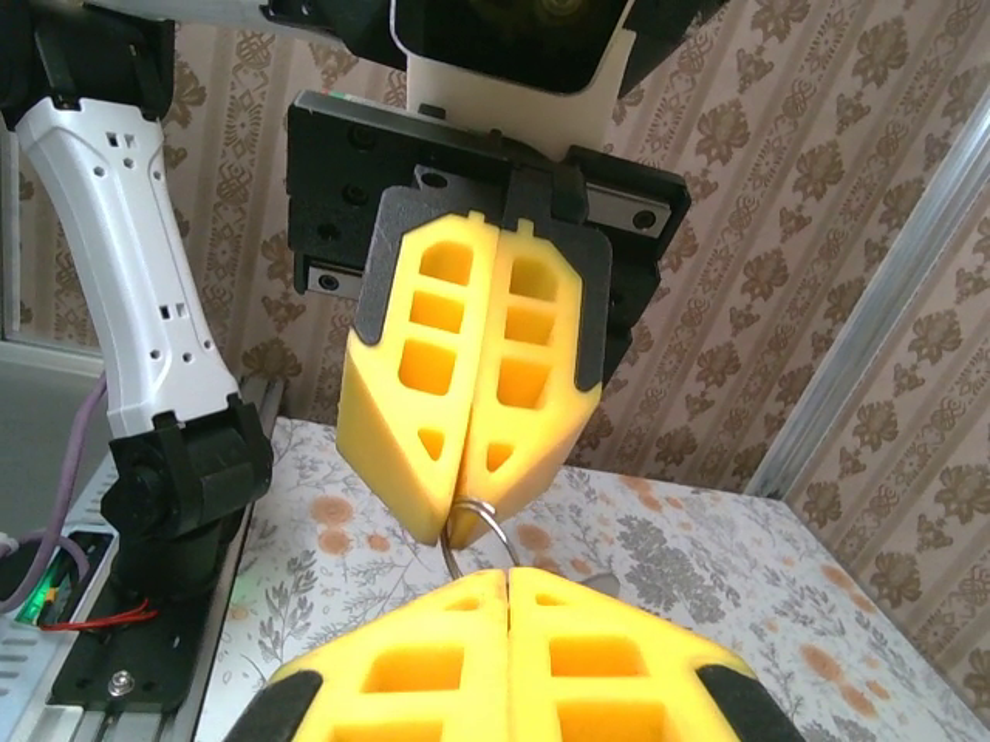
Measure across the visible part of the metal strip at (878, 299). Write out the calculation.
Actual size: about 5.3 cm
Endpoints: (865, 291), (901, 313)
Size in pixels = sqrt((901 - 865)^2 + (313 - 291)^2) = 42 px
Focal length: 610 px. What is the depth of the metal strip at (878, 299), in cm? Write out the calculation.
Distance = focal length * actual size / size in pixels = 610 * 5.3 / 42 = 77.0 cm
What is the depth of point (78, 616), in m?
0.395
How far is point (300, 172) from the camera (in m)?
0.146
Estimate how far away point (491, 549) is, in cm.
58.1
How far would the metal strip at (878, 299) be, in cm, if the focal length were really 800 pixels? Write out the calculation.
Distance = focal length * actual size / size in pixels = 800 * 5.3 / 42 = 101.0 cm
